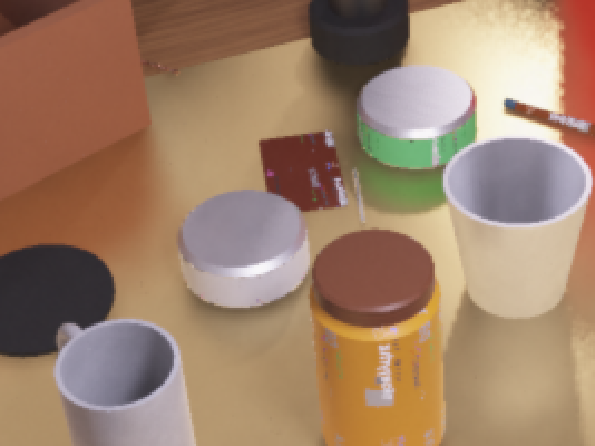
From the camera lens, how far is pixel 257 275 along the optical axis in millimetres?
996

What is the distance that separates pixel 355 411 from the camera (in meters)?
0.87

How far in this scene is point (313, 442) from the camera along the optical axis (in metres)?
0.93

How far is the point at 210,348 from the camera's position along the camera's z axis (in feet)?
3.25

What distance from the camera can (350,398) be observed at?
0.87 m
